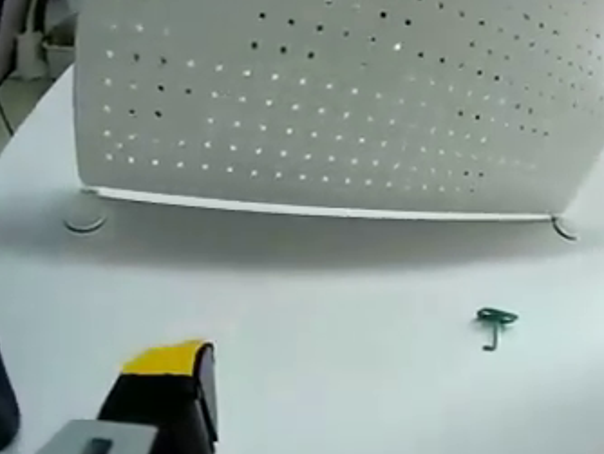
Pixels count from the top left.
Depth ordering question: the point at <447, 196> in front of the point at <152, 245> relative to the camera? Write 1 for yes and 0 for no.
0

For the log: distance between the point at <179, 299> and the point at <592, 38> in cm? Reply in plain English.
The real-world distance between the point at <179, 299> and the point at <592, 38> is approximately 53.5 cm.

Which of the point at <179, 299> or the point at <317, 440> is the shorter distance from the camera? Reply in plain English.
Of the point at <317, 440> and the point at <179, 299>, the one nearer the lens is the point at <317, 440>.

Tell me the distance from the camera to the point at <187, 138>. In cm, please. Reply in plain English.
Looking through the camera, the point at <187, 138> is about 34.9 cm away.

